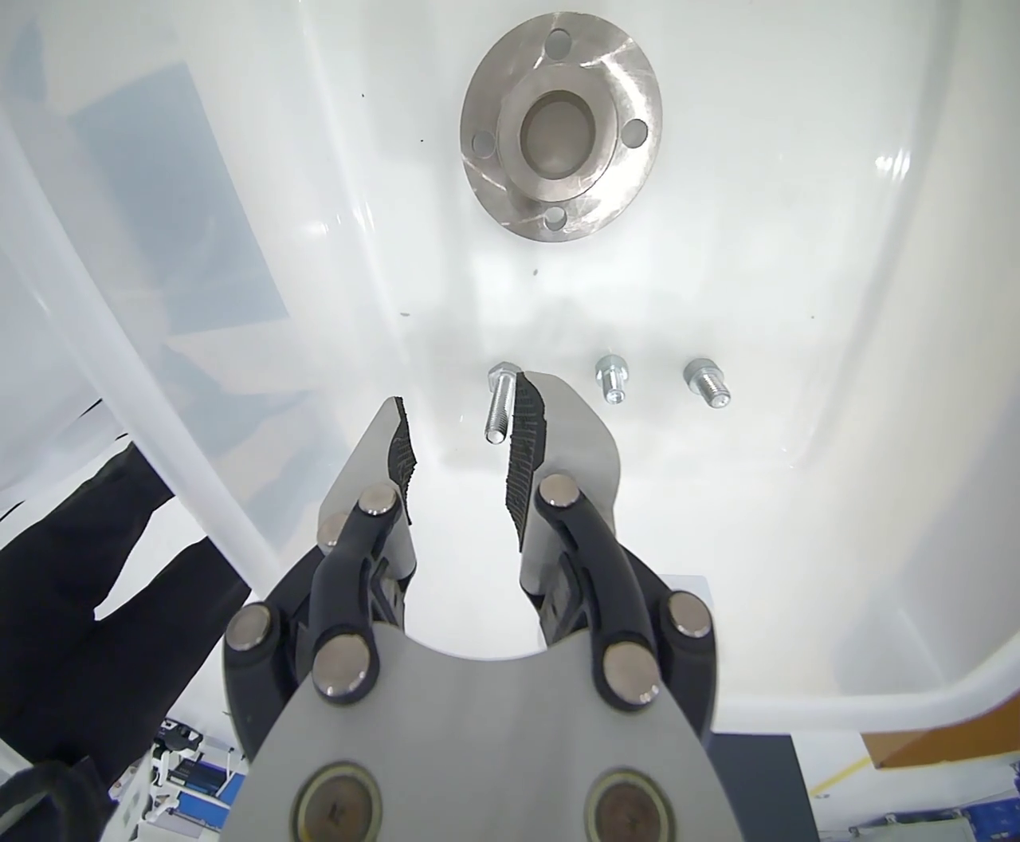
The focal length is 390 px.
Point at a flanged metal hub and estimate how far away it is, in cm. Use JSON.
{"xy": [561, 118], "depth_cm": 9.3}
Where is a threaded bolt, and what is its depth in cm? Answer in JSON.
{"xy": [703, 375], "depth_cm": 13.8}
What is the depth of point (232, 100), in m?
0.118
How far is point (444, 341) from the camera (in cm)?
15.8
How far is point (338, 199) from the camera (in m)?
0.132
